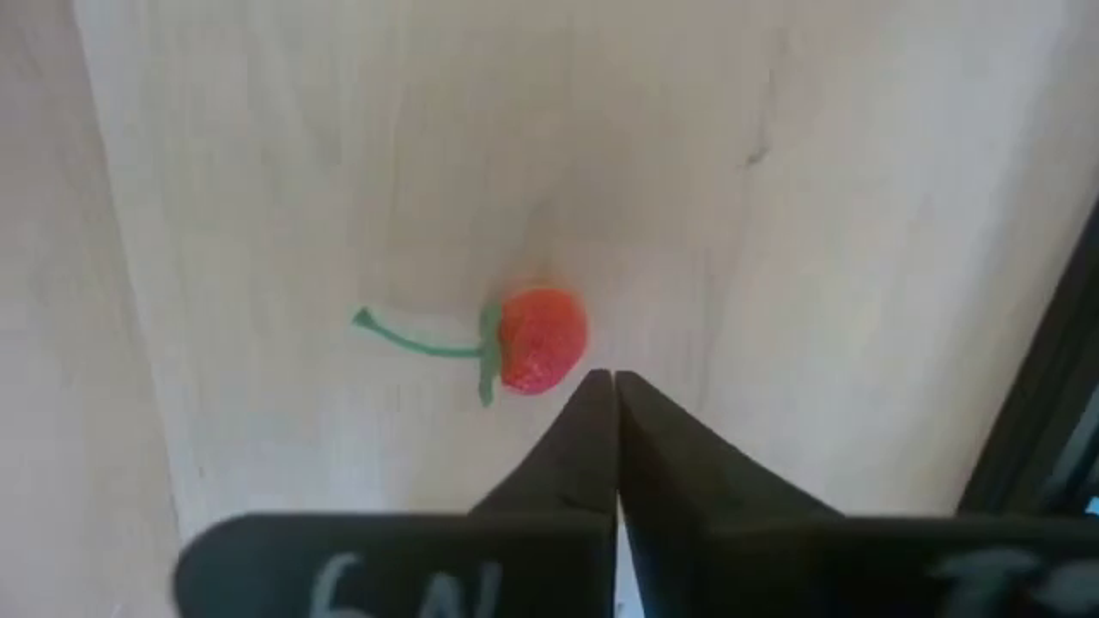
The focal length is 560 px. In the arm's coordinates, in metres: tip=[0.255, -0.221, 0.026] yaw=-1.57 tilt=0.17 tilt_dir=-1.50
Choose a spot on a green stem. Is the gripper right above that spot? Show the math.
Green stem: pixel (490, 352)
Spot straight below the gripper: (573, 346)
Offset right in the image ≈ -0.019 m
Offset up in the image ≈ -0.006 m
Image right, in the arm's axes = (cos(yaw), sin(yaw)) = (cos(-1.57), sin(-1.57)) = (0.001, -1.000)
Image up, in the arm's axes = (-sin(yaw), cos(yaw)) = (1.000, 0.001)
Move = offset right × image right + offset up × image up = -0.019 × (0.001, -1.000) + (-0.006) × (1.000, 0.001) = (-0.006, 0.019) m
Goal = tip + move = (0.255, -0.221) + (-0.006, 0.019) = (0.249, -0.202) m
Length of the move = √((-0.006)² + 0.019²) = 0.01992 m
Lined up (within 0.02 m)? 0.01992 < 0.02, so yes
